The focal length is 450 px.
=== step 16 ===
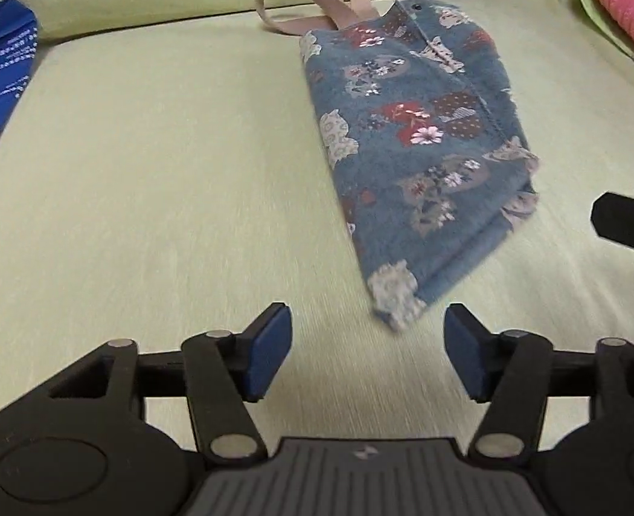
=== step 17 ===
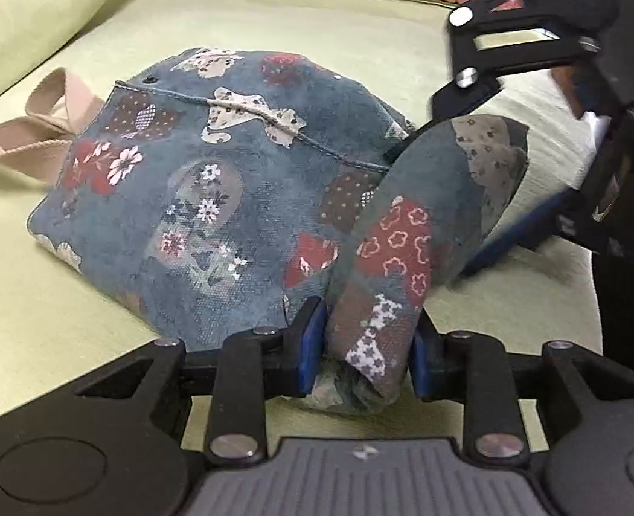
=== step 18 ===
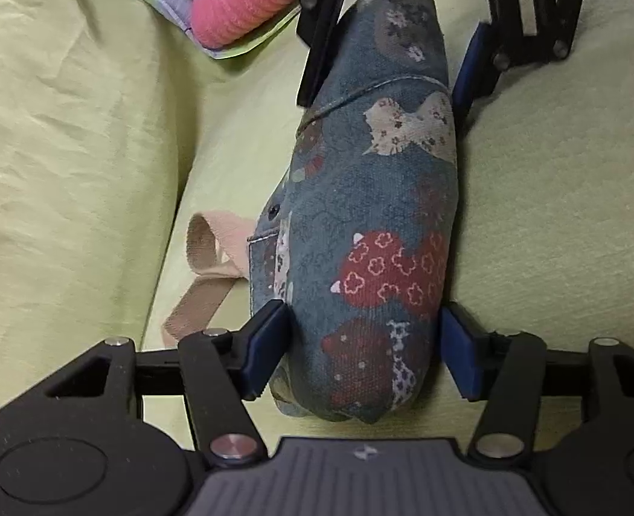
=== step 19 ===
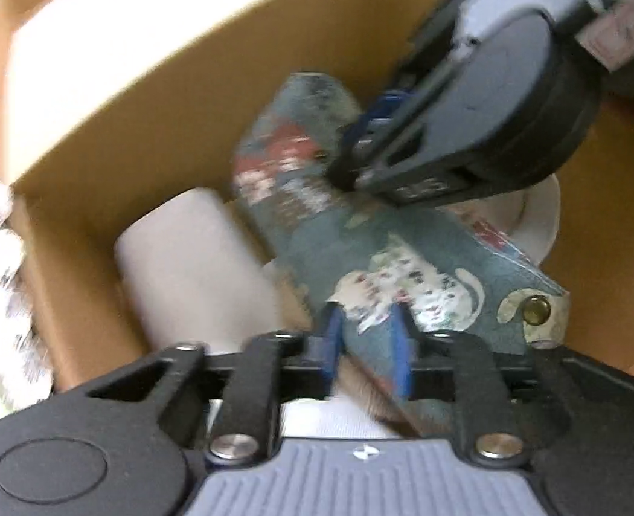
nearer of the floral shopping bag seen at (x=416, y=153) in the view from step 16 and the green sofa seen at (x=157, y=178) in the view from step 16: The floral shopping bag
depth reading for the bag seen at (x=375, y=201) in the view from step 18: 14.2 cm
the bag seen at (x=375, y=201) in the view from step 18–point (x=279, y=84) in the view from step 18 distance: 33.3 cm
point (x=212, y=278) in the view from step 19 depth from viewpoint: 23.6 cm
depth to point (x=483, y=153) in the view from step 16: 28.7 cm
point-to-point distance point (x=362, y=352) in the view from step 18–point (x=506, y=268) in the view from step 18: 6.1 cm
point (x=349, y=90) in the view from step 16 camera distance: 33.9 cm
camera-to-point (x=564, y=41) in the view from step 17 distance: 14.6 cm
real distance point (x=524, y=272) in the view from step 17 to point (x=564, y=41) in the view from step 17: 11.8 cm
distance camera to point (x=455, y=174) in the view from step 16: 27.8 cm
